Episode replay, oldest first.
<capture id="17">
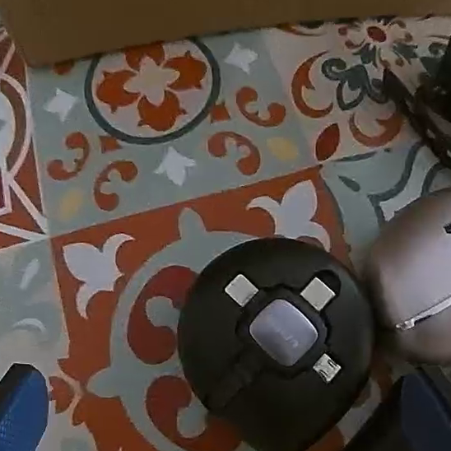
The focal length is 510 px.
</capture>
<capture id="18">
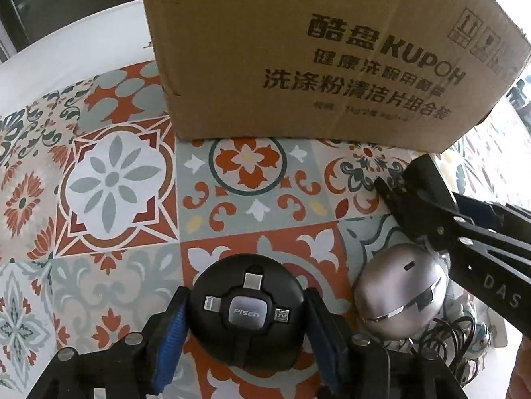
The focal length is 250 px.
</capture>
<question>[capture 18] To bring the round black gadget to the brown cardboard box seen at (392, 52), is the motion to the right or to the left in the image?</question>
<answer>right</answer>
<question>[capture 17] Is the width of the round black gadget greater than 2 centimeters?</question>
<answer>yes</answer>
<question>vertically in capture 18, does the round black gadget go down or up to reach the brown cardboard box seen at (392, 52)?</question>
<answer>up</answer>
